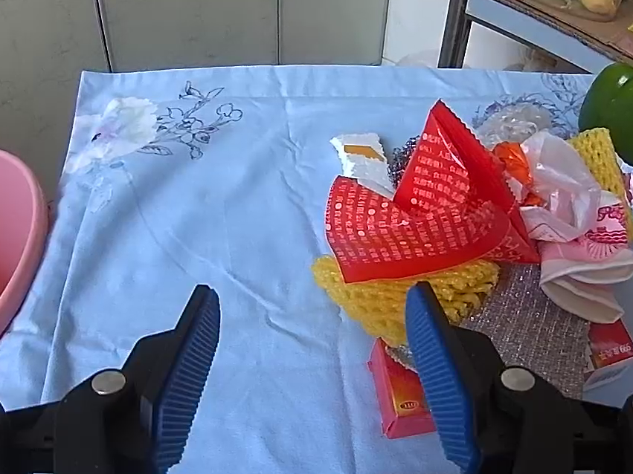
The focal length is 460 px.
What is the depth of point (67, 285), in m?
0.221
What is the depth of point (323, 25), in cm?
109.3
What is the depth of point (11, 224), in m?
0.325
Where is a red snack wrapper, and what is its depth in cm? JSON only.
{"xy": [452, 209], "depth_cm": 16.3}
